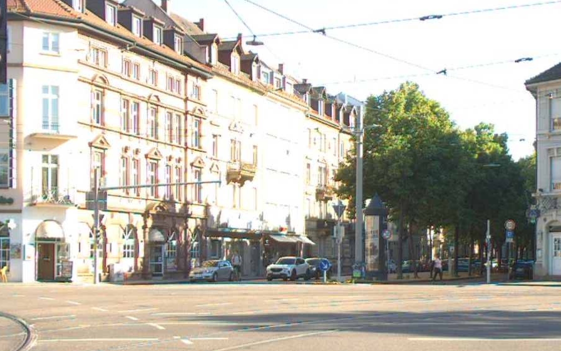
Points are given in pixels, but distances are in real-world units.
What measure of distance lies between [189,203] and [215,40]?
503 inches

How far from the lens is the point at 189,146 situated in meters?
74.6

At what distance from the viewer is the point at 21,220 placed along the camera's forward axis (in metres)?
58.6

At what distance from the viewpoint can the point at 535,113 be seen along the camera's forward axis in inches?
2343

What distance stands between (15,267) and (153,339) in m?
44.2

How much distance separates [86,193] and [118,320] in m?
41.6

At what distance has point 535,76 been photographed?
195ft

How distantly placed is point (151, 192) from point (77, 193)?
9.95 meters

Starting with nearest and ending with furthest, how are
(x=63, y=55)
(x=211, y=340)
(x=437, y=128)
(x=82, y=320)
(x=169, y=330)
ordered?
(x=211, y=340) < (x=169, y=330) < (x=82, y=320) < (x=63, y=55) < (x=437, y=128)

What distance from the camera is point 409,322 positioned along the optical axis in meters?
19.6

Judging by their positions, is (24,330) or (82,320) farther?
(82,320)

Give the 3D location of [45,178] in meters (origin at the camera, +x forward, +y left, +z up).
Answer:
(59.53, 13.44, -0.21)

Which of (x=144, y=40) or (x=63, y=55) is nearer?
(x=63, y=55)

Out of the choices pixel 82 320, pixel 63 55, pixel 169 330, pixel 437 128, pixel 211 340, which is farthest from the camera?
pixel 437 128

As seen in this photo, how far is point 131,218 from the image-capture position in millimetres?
66595

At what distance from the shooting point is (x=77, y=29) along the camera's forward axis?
6063 cm

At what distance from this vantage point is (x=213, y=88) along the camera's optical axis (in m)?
79.2

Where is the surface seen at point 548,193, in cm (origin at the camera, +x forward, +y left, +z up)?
(5807, -1561, -94)

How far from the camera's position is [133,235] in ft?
222

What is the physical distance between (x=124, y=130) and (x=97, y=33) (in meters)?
6.78

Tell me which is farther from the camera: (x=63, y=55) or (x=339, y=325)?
(x=63, y=55)

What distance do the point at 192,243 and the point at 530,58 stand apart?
5446 cm

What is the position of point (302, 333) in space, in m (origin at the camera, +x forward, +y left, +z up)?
(17.37, -0.38, -2.60)
